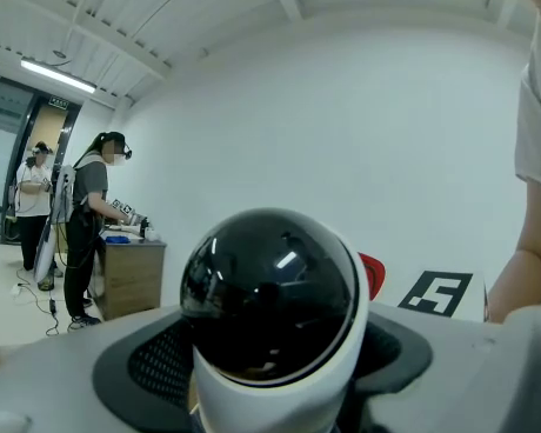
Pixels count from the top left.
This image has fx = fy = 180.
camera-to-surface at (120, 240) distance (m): 0.984
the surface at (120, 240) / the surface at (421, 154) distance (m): 1.822
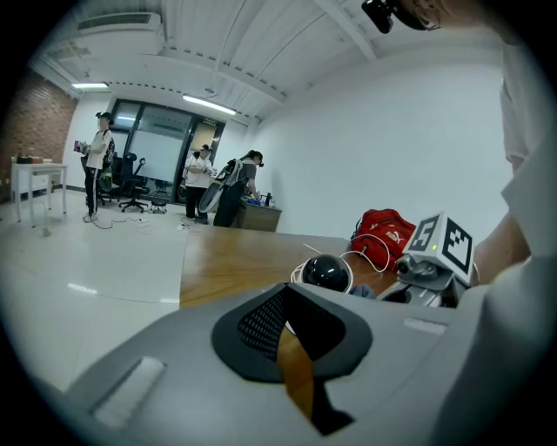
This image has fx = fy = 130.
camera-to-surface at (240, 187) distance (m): 1.575
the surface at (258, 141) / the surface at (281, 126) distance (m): 0.975
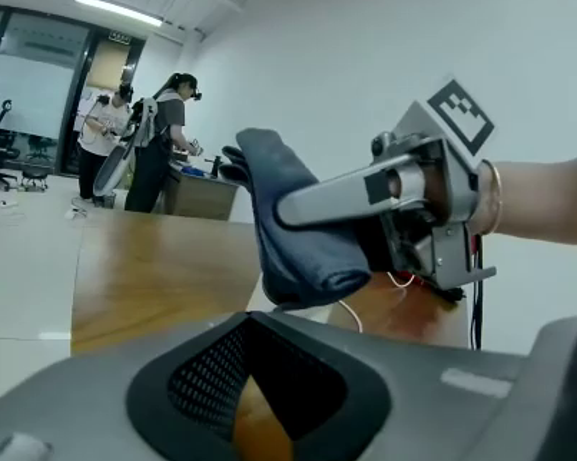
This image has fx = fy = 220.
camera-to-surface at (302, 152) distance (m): 1.280
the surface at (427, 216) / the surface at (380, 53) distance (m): 1.271
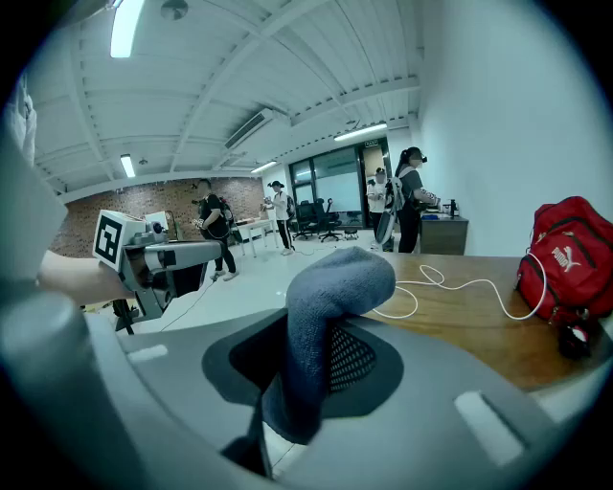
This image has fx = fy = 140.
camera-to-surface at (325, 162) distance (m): 4.404
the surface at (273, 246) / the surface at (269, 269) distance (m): 1.397
